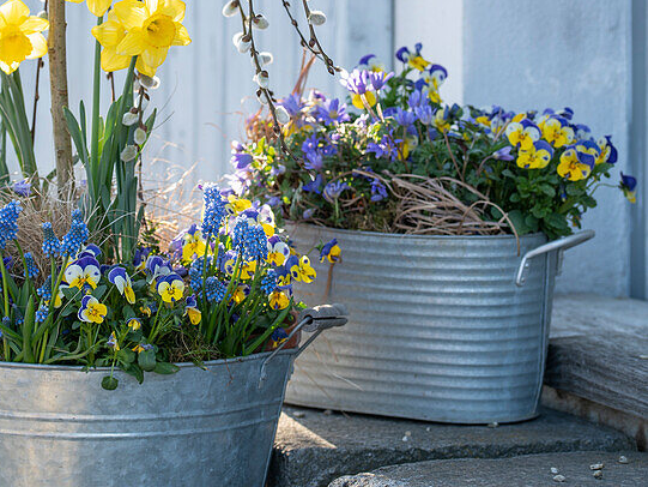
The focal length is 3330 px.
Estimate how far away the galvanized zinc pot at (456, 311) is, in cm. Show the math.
Edge pixels: (286, 230), (592, 238)
Physical span ≈ 33.7 cm
Span in the image = √((592 − 286)² + (238 − 230)²) = 306 px
Depth = focal length × physical span ÷ span in the image = 3330 × 33.7 ÷ 306 = 366.7 cm
